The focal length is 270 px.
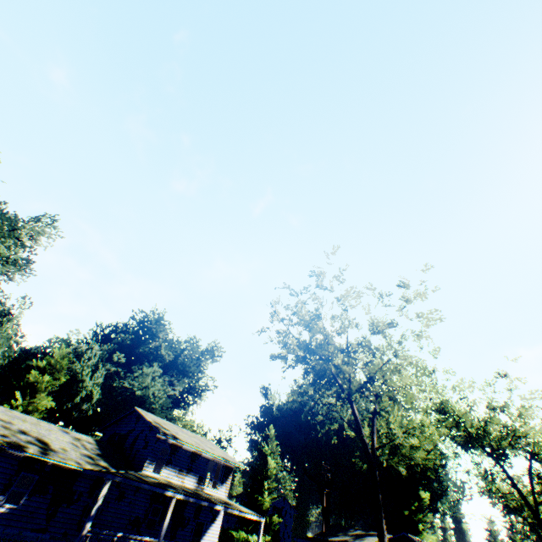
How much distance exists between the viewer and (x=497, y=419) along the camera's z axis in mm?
36875

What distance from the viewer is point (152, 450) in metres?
23.0

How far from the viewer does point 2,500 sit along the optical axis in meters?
15.8

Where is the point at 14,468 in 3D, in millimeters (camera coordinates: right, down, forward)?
(-15612, 12051, 16516)

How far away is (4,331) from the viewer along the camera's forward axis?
78.8m

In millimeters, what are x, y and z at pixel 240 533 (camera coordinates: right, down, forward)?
(-4531, 39631, 40844)

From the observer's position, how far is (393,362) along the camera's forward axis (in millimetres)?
22234

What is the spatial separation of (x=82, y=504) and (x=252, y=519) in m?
39.2

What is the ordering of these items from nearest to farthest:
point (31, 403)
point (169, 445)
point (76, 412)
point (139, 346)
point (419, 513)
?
point (169, 445) → point (31, 403) → point (76, 412) → point (139, 346) → point (419, 513)

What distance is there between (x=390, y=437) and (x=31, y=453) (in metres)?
24.0

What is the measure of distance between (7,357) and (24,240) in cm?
1976

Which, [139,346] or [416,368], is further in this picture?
[139,346]

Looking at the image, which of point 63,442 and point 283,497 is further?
point 283,497

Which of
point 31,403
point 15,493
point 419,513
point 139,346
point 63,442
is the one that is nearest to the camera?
point 15,493

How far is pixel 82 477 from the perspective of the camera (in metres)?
18.9

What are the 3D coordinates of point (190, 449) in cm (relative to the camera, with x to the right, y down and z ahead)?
(-764, 1684, 2559)

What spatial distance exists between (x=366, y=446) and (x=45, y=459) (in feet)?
71.2

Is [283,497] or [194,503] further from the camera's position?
[283,497]

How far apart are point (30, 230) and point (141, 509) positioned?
40321 mm

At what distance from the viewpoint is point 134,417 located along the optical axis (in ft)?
90.6

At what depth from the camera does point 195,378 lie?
152ft

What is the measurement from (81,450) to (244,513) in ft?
45.2

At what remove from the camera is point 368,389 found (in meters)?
24.7
